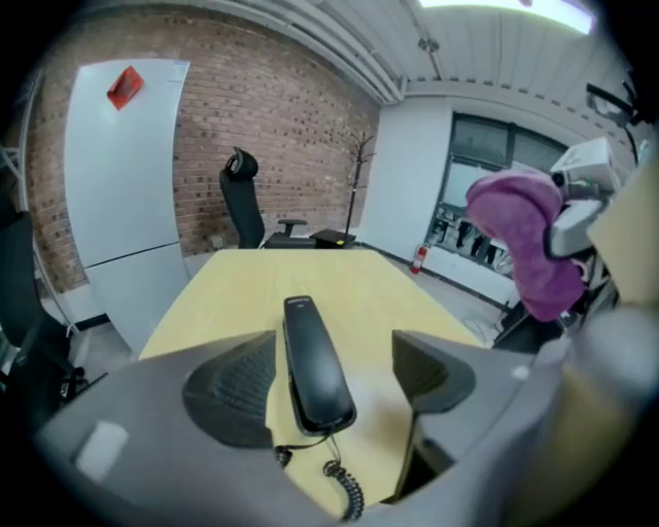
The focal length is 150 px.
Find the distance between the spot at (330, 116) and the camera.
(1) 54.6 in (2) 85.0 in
1
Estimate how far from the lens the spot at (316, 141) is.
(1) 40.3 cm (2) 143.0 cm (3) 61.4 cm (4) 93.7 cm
2
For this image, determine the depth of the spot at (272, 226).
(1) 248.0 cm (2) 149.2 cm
2
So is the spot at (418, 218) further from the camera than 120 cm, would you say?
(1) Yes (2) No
1
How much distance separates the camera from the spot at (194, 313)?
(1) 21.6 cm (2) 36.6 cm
1
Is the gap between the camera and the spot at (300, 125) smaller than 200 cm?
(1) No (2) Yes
2
